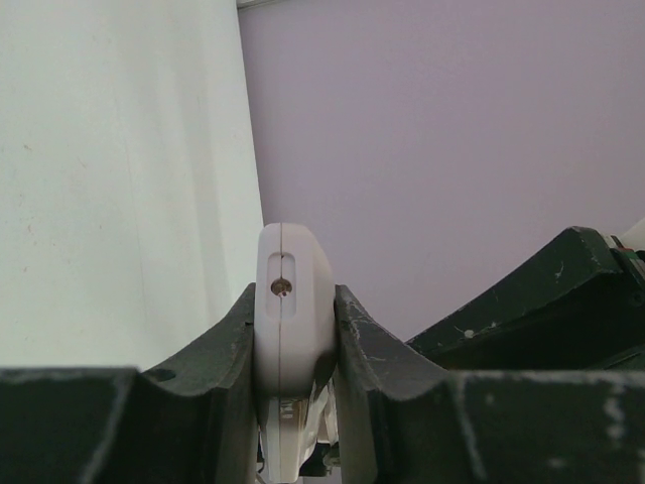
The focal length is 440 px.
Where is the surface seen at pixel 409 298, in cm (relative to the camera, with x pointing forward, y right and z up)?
(83.3, 16.5, -10.9)

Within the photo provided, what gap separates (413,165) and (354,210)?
14.2 centimetres

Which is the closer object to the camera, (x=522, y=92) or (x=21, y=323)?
(x=21, y=323)

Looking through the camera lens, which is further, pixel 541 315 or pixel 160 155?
pixel 160 155

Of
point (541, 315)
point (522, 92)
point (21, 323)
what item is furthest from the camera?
point (522, 92)

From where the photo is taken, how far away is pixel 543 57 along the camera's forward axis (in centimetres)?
81.3

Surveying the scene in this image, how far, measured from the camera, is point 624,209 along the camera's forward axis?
30.70 inches

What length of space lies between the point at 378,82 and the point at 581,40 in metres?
0.370

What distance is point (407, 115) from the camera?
849mm

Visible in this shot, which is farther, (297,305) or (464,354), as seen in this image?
(464,354)

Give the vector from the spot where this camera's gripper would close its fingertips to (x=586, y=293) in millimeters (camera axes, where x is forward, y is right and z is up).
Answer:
(2, 97, 1)

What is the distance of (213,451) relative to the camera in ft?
0.195

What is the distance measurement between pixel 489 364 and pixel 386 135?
2.388 ft

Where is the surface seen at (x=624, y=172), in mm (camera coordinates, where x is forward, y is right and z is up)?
(782, 535, 122)

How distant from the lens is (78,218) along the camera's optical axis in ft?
1.087

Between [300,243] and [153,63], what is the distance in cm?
46.9

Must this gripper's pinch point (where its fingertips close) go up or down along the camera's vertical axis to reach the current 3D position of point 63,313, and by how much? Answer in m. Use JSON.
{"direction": "down", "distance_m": 0.032}

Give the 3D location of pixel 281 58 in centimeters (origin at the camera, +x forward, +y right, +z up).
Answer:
(89.7, -8.6, 38.0)

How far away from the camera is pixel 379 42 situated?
2.838 ft

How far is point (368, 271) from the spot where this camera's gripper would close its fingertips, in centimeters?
70.6

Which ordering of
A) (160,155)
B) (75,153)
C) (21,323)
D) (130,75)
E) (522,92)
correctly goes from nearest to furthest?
1. (21,323)
2. (75,153)
3. (130,75)
4. (160,155)
5. (522,92)

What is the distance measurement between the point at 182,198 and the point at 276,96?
0.460 meters

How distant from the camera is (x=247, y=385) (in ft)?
0.301

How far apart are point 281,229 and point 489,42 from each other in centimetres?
87.1

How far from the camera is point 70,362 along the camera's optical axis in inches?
11.88

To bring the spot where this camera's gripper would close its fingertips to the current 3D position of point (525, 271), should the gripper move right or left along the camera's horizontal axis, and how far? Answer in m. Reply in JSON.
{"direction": "right", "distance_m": 0.083}

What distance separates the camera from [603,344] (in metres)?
0.151
